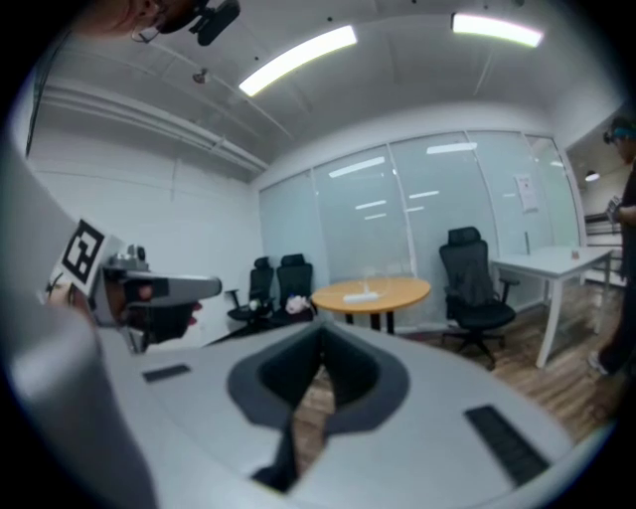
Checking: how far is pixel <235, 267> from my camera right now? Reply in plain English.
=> It's 2.10 m away.
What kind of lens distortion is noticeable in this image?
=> Wide-angle fisheye distortion with dark corners
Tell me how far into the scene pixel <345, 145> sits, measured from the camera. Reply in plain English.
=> About 1.82 m.
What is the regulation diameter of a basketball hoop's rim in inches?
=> 18 inches
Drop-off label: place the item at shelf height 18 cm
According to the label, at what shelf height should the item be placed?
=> 18 cm
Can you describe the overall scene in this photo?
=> A fisheye view shows a white-walled office with frosted glass panels, a round wooden-topped table, a white table and several black office chairs. A grey gripper with dark parts fills the foreground, while a device with a black-and-white square marker is held up on the left. A person stands at the right edge, and part of another person's head shows at the top.
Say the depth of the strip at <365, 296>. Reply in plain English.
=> Depth: 0.92 m.
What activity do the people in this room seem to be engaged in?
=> Testing or demonstrating handheld gripper equipment
